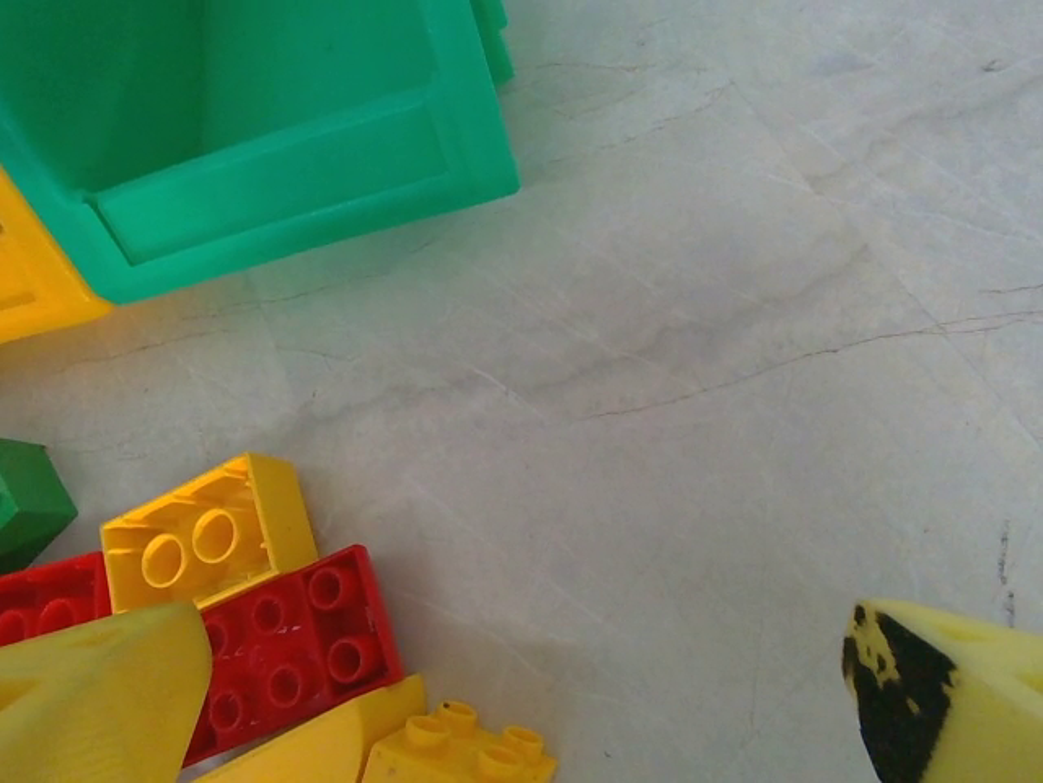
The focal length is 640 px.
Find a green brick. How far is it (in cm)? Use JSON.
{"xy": [38, 509], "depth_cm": 19.0}
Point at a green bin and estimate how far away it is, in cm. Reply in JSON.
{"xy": [189, 142], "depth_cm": 21.0}
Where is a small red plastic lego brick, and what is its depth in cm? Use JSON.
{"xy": [302, 643], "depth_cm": 14.7}
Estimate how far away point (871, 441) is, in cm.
14.1
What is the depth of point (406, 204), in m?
0.155
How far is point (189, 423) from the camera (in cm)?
19.5
